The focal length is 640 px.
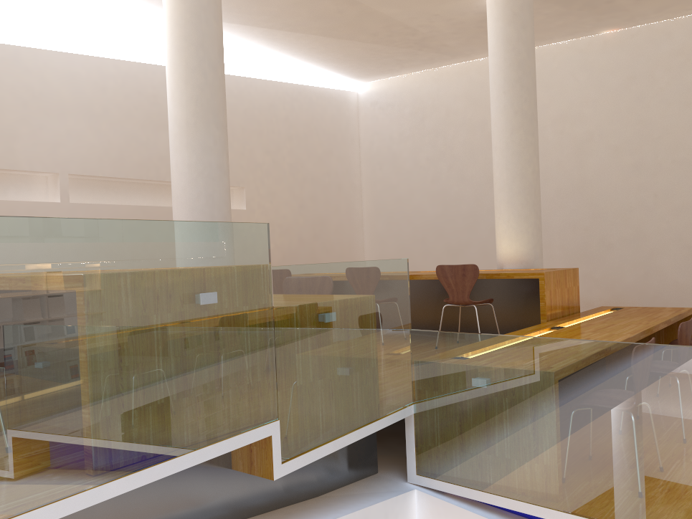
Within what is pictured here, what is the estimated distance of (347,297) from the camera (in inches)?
114

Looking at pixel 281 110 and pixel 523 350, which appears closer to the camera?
pixel 523 350

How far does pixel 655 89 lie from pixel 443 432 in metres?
5.14

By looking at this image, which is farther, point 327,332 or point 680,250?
point 680,250

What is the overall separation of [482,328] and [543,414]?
319 cm

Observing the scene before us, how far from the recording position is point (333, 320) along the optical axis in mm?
2789

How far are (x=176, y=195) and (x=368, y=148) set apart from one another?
479cm

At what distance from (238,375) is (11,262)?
0.91 meters

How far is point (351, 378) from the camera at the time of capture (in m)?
2.89

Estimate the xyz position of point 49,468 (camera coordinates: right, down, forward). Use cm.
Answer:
(-79, 56, 170)

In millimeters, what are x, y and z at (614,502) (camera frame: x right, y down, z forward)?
(1121, 1014, 2639)

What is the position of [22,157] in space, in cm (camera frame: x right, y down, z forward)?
(-275, -87, 544)

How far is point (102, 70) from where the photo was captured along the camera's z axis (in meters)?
6.04

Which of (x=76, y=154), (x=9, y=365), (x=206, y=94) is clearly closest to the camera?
(x=9, y=365)

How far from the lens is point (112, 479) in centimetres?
186

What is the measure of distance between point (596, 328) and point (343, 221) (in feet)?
16.1

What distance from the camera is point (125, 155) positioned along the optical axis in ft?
20.3

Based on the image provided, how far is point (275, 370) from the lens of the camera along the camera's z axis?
2.47 meters

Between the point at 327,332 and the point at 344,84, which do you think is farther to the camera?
the point at 344,84

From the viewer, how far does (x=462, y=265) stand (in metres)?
5.05

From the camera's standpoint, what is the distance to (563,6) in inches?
244

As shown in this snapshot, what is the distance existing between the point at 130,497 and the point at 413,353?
1.62m

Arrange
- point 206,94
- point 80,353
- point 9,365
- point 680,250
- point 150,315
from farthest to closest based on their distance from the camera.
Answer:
point 680,250 > point 206,94 > point 150,315 > point 80,353 > point 9,365
